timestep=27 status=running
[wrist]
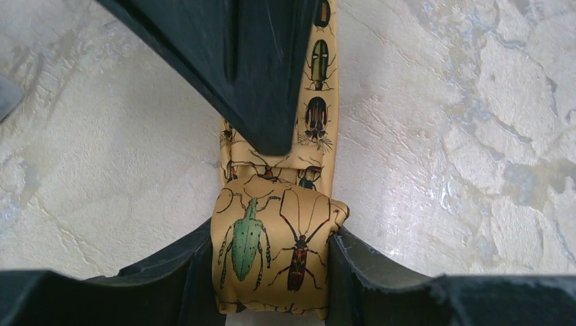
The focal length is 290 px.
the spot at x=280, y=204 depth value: 11 centimetres
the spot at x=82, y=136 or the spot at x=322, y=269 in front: the spot at x=322, y=269
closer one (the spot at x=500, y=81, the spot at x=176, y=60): the spot at x=176, y=60
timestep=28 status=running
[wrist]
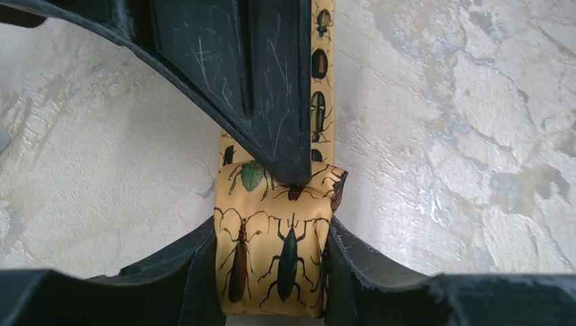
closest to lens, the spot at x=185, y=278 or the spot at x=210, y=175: the spot at x=185, y=278
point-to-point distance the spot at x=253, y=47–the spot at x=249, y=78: 1 centimetre
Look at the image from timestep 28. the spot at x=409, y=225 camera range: 16 centimetres
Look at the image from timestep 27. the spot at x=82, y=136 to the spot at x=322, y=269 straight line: 16 centimetres
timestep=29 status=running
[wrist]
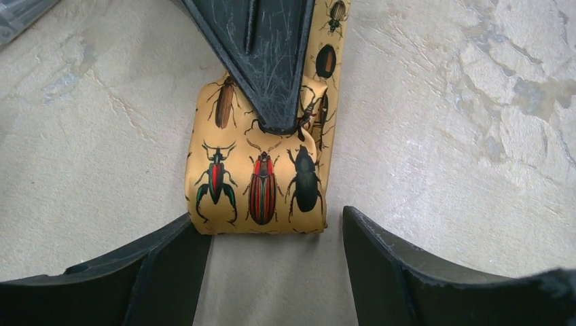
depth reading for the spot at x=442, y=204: 16 centimetres
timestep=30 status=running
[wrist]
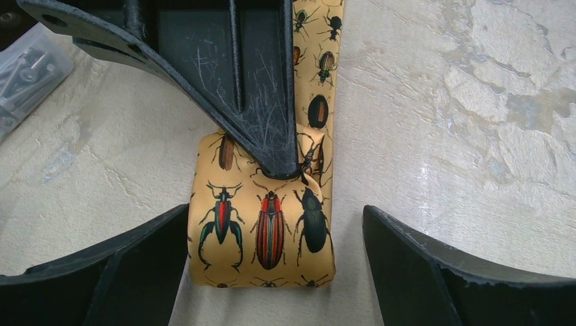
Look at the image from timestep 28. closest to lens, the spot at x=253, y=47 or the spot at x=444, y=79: the spot at x=253, y=47
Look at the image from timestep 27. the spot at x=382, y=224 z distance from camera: 16 centimetres
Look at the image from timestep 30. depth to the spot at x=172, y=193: 17 centimetres
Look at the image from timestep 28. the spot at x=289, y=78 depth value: 10 centimetres
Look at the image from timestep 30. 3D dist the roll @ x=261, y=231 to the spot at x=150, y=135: 11 centimetres
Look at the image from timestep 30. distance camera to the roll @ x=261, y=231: 11 centimetres
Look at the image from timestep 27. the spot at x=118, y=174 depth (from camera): 16 centimetres
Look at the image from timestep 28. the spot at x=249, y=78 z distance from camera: 11 centimetres
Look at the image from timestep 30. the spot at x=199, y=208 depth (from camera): 11 centimetres
